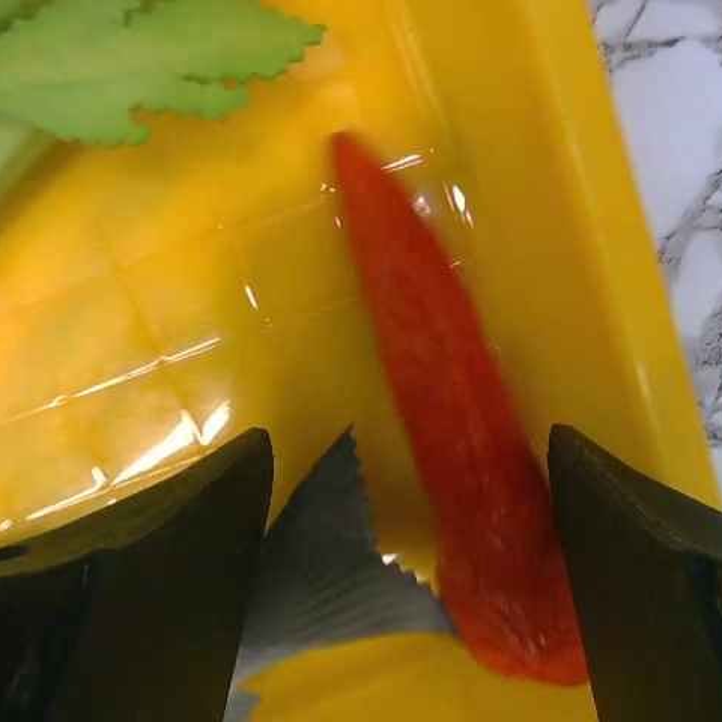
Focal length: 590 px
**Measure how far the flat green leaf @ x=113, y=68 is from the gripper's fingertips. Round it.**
It measures 10 cm.

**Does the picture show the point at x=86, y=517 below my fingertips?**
Yes.

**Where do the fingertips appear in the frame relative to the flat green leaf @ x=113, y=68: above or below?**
In the frame, the fingertips are below the flat green leaf @ x=113, y=68.

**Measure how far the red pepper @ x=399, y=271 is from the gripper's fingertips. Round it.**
It measures 4 cm.

